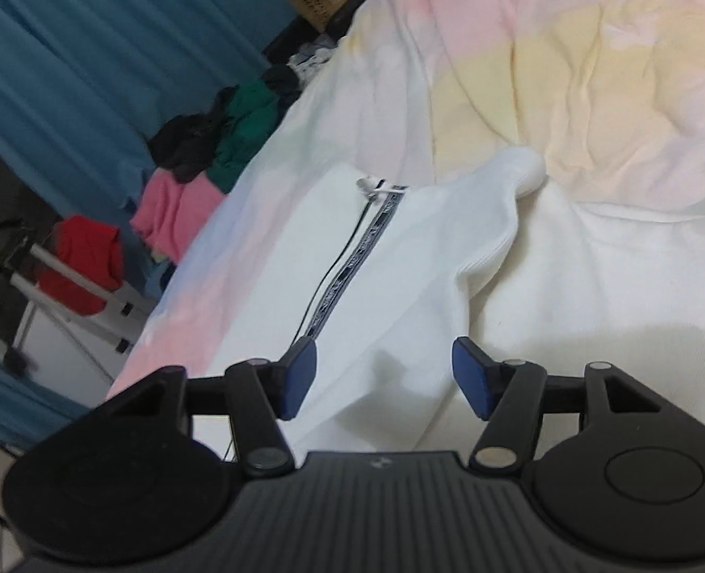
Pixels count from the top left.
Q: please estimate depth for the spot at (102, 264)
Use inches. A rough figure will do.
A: Around 43 inches.
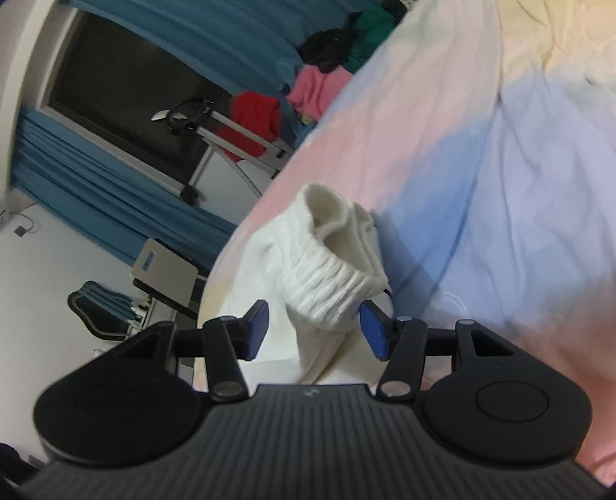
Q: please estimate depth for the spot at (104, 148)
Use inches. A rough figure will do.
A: Around 60 inches.
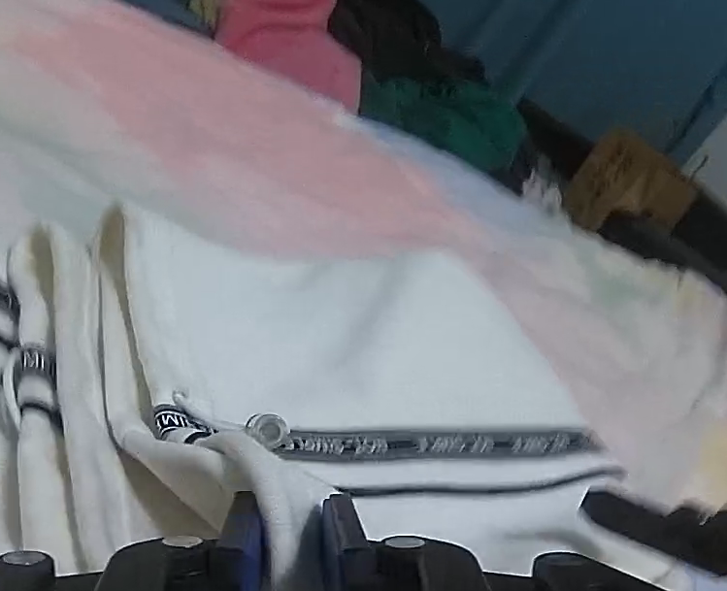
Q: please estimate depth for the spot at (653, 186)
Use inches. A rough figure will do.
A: Around 70 inches.
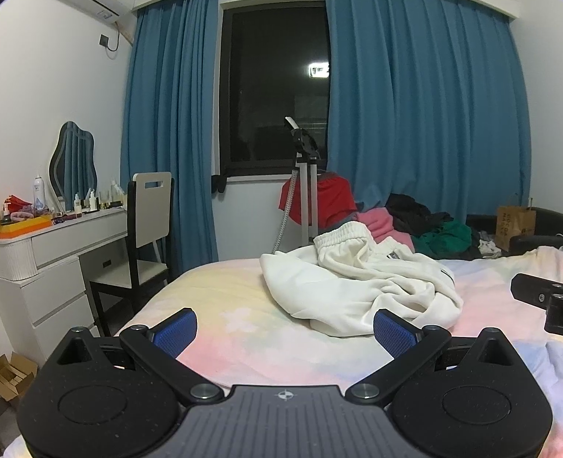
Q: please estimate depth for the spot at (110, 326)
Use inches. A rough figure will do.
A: Around 57 inches.
